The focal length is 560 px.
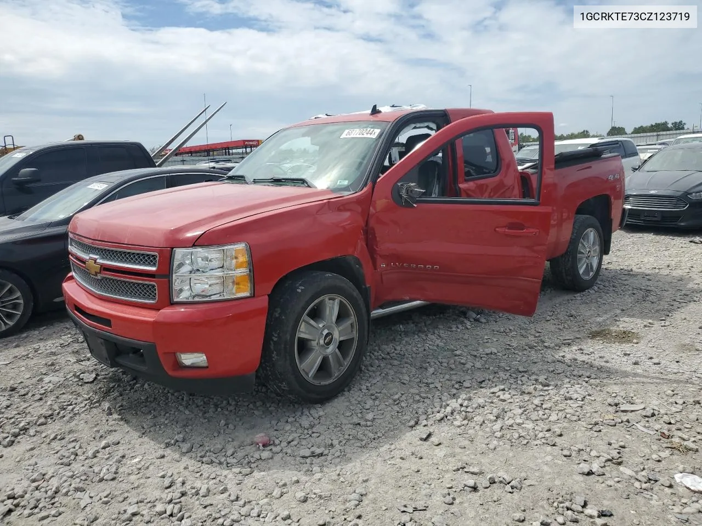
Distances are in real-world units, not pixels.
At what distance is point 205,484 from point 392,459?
3.34ft

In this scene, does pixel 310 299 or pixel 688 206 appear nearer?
pixel 310 299

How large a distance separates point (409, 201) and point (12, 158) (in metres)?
6.57

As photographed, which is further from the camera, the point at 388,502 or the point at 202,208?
the point at 202,208

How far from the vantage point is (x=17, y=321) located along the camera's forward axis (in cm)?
543

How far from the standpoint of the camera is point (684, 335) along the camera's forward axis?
4.87 m

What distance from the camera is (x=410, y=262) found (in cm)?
419

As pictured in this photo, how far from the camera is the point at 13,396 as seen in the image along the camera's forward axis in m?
4.03

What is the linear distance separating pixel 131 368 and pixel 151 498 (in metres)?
0.82

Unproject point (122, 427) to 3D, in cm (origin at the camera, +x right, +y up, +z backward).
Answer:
(-145, -104, -359)

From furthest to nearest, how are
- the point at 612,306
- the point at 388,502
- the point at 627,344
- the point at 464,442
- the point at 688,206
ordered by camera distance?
1. the point at 688,206
2. the point at 612,306
3. the point at 627,344
4. the point at 464,442
5. the point at 388,502

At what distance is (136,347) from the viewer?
10.6 feet

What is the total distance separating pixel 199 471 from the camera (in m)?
3.12

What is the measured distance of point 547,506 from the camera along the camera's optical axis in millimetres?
2680

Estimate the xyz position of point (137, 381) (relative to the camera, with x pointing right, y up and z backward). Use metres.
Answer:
(-1.59, -0.89, -4.22)

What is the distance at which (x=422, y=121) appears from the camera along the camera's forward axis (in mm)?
4672

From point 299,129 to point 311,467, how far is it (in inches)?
120

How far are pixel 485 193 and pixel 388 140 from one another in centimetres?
116

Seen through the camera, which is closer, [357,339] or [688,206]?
[357,339]

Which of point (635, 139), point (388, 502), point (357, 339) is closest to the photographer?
point (388, 502)

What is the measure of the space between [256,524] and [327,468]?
0.55 m

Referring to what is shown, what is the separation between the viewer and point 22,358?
4766 mm

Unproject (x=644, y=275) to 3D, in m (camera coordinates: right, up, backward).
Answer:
(3.68, -0.15, -7.09)
